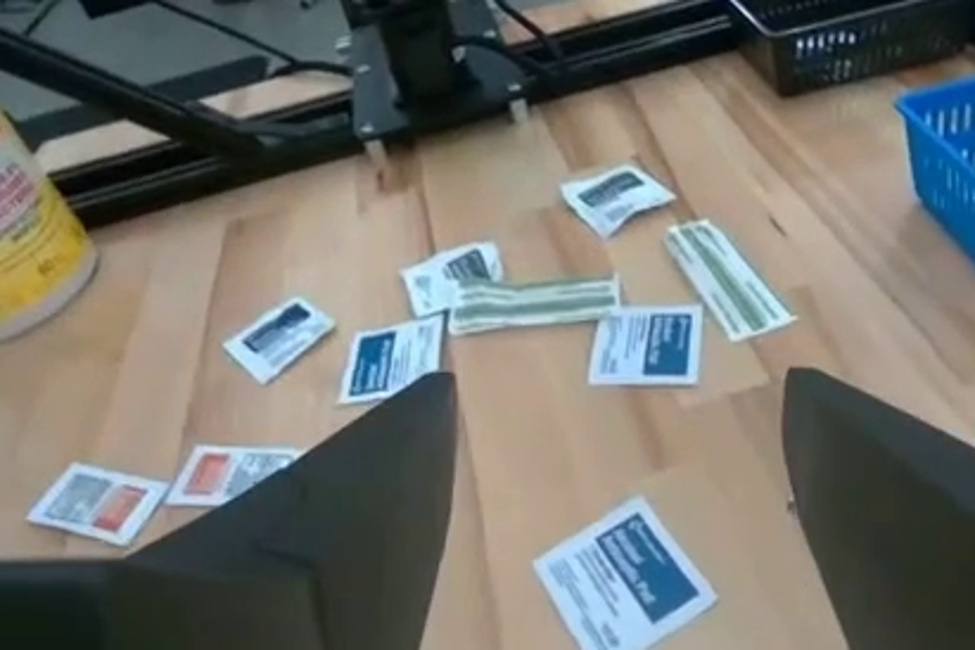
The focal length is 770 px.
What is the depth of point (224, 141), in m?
0.536
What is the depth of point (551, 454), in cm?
32.5
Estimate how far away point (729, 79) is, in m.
0.543
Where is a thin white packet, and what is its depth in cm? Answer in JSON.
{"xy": [620, 193], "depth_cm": 46.0}
